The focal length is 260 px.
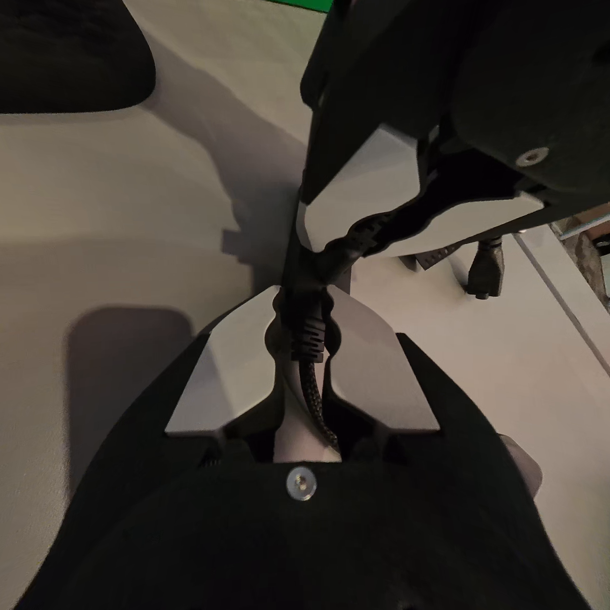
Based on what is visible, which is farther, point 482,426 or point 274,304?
point 274,304

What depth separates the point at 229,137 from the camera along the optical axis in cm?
18.5

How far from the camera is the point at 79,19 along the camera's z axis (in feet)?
0.45

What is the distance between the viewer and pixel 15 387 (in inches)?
3.79

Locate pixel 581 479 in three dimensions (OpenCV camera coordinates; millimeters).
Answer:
(271, 171, 251)

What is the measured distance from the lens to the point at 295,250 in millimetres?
154

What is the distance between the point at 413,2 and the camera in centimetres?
3.9

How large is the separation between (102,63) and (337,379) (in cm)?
20.3

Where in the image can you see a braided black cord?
[313,396]

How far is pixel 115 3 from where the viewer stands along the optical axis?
0.15m

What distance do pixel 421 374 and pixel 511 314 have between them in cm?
29.9

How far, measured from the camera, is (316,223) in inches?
4.21

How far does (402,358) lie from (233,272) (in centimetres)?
10.8

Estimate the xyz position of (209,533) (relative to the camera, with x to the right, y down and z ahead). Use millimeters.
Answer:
(-16, 39, 44)

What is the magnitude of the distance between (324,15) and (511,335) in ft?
1.47

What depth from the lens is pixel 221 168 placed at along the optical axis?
17.3 cm

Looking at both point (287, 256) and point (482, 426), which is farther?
point (287, 256)

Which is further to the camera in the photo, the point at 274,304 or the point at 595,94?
the point at 274,304
